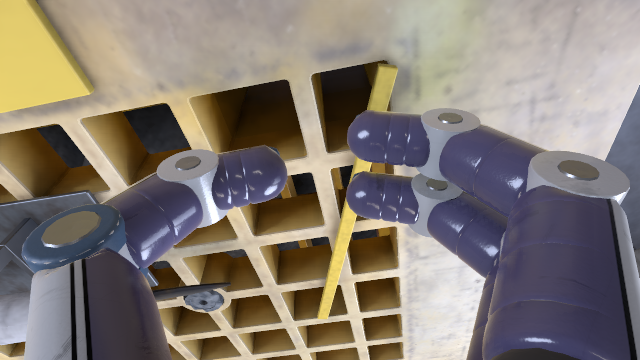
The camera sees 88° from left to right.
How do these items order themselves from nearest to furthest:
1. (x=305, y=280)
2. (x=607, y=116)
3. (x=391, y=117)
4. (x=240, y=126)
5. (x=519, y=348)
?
(x=519, y=348) → (x=391, y=117) → (x=607, y=116) → (x=240, y=126) → (x=305, y=280)

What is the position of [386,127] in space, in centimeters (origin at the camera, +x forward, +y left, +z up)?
(9.7, -1.9, 1.5)

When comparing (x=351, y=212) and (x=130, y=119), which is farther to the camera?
(x=130, y=119)

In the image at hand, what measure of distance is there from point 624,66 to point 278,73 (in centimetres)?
14.5

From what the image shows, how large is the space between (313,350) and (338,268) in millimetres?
130

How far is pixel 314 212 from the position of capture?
0.679 ft

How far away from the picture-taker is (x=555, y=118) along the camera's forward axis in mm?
155

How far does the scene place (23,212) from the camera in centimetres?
17.6

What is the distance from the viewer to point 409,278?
0.23 m

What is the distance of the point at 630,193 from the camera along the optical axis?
1390mm

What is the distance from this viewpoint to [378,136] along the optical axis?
3.83 inches

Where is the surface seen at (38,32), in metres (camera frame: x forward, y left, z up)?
(0.119, 0.100, 0.052)

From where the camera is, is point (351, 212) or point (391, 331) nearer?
point (351, 212)

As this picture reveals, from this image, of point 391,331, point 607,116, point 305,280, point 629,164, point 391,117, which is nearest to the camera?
point 391,117

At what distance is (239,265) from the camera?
9.99 inches

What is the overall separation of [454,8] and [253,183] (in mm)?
97

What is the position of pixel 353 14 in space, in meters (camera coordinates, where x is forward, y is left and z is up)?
(0.124, -0.012, 0.061)

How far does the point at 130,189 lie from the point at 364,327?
0.27m

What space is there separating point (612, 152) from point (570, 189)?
1.58 meters

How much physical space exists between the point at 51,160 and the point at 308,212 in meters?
0.15

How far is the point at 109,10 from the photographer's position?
0.393 ft

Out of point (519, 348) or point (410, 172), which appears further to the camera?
point (410, 172)

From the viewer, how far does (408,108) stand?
0.15 metres
